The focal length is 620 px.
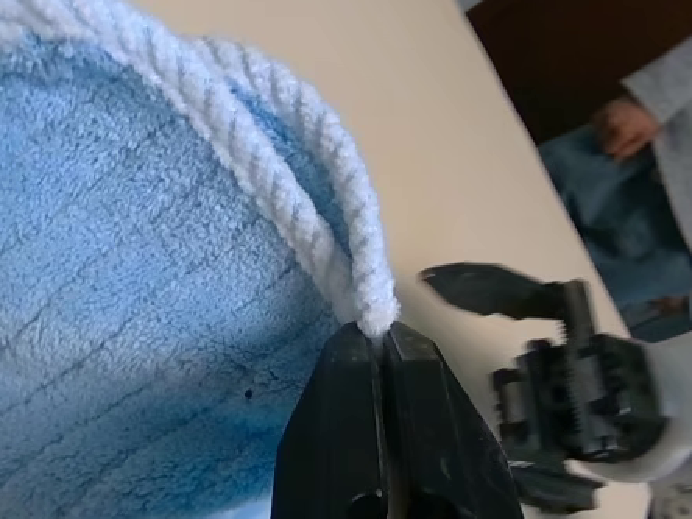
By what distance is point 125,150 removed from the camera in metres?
0.12

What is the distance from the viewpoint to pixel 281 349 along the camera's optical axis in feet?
0.43

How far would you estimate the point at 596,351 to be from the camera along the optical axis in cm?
27.1

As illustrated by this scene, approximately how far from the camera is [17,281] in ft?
0.39

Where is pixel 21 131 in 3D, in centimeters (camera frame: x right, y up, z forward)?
(-6.4, 2.5, 11.8)

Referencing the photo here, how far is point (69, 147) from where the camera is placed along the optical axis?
0.12 metres

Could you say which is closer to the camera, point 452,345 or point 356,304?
point 356,304

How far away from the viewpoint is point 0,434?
121 mm

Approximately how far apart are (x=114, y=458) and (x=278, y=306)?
0.157 ft

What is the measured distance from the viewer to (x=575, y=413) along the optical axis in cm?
27.1

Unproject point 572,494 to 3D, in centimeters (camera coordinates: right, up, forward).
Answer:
(9.4, -9.8, 25.6)

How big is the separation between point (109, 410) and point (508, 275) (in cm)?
20.2

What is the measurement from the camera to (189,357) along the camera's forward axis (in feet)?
0.42

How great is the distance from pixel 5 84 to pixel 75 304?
4.5cm

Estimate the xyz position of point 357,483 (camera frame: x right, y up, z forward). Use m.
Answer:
(0.001, -0.028, 0.076)

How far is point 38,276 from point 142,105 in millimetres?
41

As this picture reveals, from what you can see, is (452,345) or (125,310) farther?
(452,345)

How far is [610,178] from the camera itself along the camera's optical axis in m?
1.06

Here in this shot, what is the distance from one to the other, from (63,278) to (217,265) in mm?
31

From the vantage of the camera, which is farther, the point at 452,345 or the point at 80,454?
the point at 452,345
